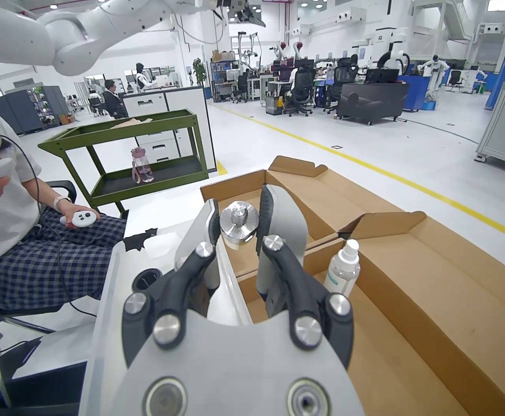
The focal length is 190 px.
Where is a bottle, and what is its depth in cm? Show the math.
Position in the image: (343, 268)
Opposite edges: (330, 261), (359, 271)
Size in the image = √((359 − 330)² + (271 − 261)²) = 31 px
Real size ≈ 4.0 cm
Distance = focal length × real size ÷ size in the image = 190 × 4.0 ÷ 31 = 24.5 cm
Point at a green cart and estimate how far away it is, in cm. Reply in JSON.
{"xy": [131, 134], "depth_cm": 89.3}
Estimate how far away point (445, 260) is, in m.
0.339
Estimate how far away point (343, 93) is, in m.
3.637
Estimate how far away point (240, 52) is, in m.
5.776
